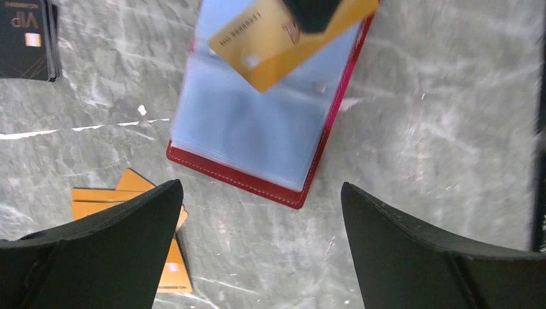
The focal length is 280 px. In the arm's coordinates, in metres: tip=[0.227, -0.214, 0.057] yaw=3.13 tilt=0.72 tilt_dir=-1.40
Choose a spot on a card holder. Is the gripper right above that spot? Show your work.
Card holder: at (249, 135)
Spot straight below the gripper: (272, 172)
Gap right in the picture ≈ -0.015 m
Gap up in the picture ≈ 0.025 m
Picture right, in the arm's axes = (cos(yaw), sin(yaw)) = (cos(3.13), sin(3.13)) = (-1.000, 0.012)
Picture up, in the arm's axes = (-sin(yaw), cos(yaw)) = (-0.012, -1.000)
Move = gap right × picture right + gap up × picture up = -0.015 × (-1.000, 0.012) + 0.025 × (-0.012, -1.000) = (0.015, -0.025) m
New position = tip + move = (0.227, -0.214) + (0.015, -0.025) = (0.242, -0.239) m
Distance to move = √(0.015² + (-0.025)²) = 0.029 m
Lined up (within 0.02 m)? 0.029 ≥ 0.02, so no
